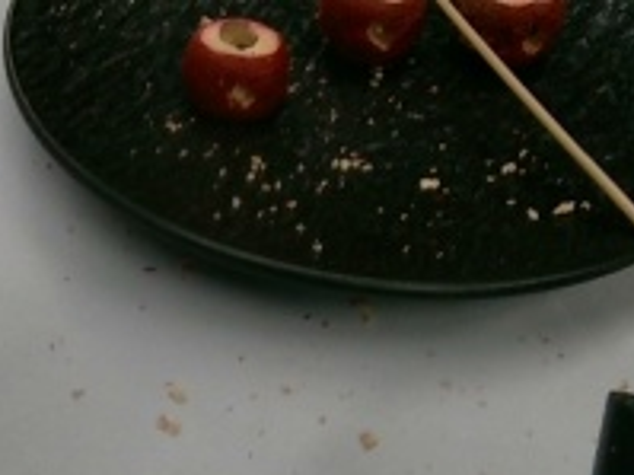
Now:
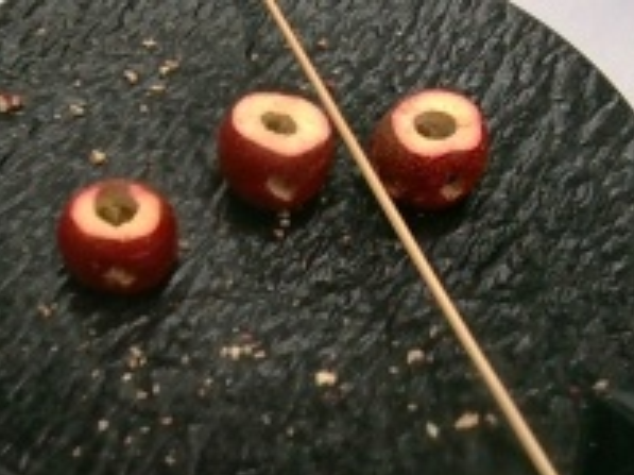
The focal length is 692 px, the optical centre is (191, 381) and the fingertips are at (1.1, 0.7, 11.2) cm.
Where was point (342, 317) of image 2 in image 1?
[438, 144]
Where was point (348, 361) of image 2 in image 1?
[448, 173]
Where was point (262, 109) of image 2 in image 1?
out of view
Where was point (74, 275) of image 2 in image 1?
[196, 103]
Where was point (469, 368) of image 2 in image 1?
[561, 174]
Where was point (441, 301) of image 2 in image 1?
[539, 118]
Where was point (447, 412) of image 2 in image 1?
[544, 204]
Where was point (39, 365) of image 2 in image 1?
[171, 162]
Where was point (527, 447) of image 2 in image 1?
[626, 211]
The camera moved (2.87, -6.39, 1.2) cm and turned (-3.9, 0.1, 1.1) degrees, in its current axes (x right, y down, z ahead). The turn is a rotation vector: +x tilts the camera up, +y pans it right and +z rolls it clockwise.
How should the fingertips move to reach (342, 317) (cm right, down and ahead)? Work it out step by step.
Match in image 1: (438, 144)
Lens distortion: small
Corrected for the turn = (438, 144) rotated by (3.9, -0.1, -1.1) degrees = (438, 85)
Shift in y = 85 − 317 = -232 px
Pixels from centre = 85 − 381 = -296 px
Depth = (focal length × move down − pixels from centre × move ahead) ÷ shift = (692 × (-6.39) − (-296) × 1.2) ÷ (-232) = (-4421.88 − (-355.2)) ÷ (-232) = -4066.68 ÷ (-232) = 17.5 cm
Right of the camera = (x − centre x) × depth ÷ focal length = (342 − 191) × 17.5 ÷ 692 = 3.8 cm
Down from the camera = (y − centre y) × depth ÷ focal length = (317 − 381) × 17.5 ÷ 692 = -1.6 cm
From the fingertips = (right, down, depth) − fingertips = (3.8, -1.6, 17.5) − (1.1, 0.7, 11.2) = (2.7, -2.3, 6.3) cm
Between the fingers? no
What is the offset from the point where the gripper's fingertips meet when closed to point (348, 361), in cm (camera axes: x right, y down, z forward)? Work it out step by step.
Match in image 1: (448, 173)
Lens distortion: small
Corrected for the turn = (448, 173) rotated by (3.9, -0.1, -1.1) degrees = (448, 116)
Shift in y = 116 − 361 = -245 px
Pixels from centre = 116 − 381 = -265 px
Depth = (focal length × move down − pixels from centre × move ahead) ÷ shift = (692 × (-6.39) − (-265) × 1.2) ÷ (-245) = (-4421.88 − (-318)) ÷ (-245) = -4103.88 ÷ (-245) = 16.8 cm
Right of the camera = (x − centre x) × depth ÷ focal length = (348 − 191) × 16.8 ÷ 692 = 3.8 cm
Down from the camera = (y − centre y) × depth ÷ focal length = (361 − 381) × 16.8 ÷ 692 = -0.5 cm
From the fingertips = (right, down, depth) − fingertips = (3.8, -0.5, 16.8) − (1.1, 0.7, 11.2) = (2.7, -1.2, 5.6) cm
Between the fingers? no
